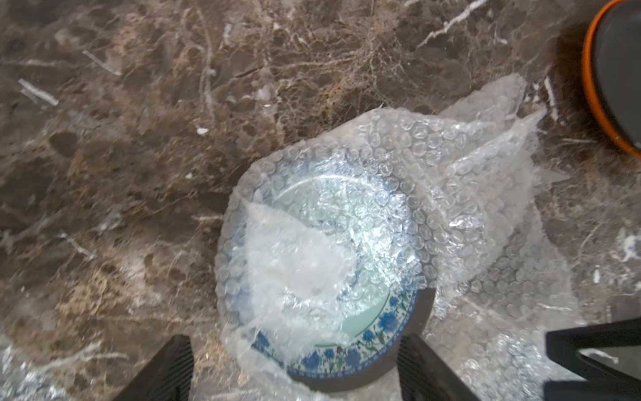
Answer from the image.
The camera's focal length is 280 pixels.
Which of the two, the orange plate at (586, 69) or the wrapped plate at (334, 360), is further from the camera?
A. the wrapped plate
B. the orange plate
B
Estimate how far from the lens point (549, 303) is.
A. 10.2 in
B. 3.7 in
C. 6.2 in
A
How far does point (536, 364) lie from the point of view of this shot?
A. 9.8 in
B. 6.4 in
A
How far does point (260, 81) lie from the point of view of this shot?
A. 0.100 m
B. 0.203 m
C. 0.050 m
B
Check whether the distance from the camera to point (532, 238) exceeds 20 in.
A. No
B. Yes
A
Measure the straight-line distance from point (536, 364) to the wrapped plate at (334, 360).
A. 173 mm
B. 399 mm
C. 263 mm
A
